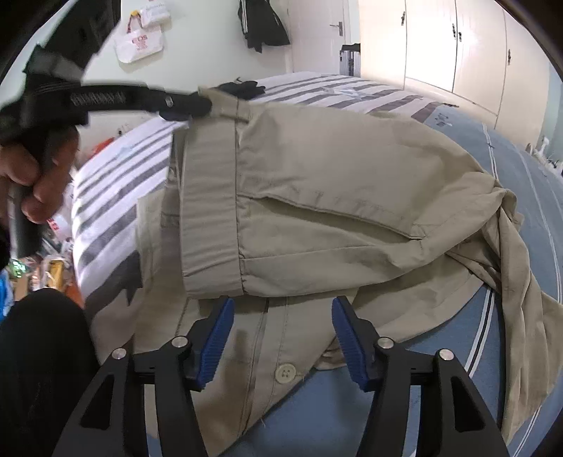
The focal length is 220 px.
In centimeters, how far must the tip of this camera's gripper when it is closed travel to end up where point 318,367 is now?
6.2

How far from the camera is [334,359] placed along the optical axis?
142mm

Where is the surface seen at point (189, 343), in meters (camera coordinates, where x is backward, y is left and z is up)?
(-0.070, 0.034, -0.037)

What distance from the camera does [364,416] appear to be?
112 mm

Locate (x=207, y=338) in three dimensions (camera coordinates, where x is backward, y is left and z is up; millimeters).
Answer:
(-75, 28, -37)

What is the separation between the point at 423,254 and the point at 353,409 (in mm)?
131

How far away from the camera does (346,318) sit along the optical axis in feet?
0.309

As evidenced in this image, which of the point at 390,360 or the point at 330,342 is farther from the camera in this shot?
the point at 330,342

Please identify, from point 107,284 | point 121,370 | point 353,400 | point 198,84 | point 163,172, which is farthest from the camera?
point 198,84

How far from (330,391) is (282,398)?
0.117 feet

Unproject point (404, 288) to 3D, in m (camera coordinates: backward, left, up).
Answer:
(-0.163, -0.106, -0.038)

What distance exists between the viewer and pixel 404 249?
0.150 metres

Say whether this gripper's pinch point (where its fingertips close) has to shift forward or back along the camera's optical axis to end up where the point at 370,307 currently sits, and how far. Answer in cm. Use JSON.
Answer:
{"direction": "forward", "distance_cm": 2.9}

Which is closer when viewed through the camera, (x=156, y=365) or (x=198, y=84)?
(x=156, y=365)

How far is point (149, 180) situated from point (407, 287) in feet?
1.429

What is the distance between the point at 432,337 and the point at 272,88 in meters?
1.050

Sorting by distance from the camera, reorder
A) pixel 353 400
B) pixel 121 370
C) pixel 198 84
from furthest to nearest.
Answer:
pixel 198 84, pixel 353 400, pixel 121 370

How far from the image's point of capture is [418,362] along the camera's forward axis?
6.3cm

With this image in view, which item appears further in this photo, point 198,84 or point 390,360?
point 198,84

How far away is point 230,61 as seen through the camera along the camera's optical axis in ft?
5.735

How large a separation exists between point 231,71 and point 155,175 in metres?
2.392

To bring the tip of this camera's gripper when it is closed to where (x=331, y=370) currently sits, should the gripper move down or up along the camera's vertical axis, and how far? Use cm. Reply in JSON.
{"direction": "down", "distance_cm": 5.8}

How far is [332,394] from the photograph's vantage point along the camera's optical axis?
0.128m

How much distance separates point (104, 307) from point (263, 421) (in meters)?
0.216

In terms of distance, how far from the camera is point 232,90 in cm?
64.5

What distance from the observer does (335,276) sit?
0.152 m

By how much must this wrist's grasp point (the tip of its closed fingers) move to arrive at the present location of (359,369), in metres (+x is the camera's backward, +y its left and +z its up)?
(0.061, -0.028, -0.011)
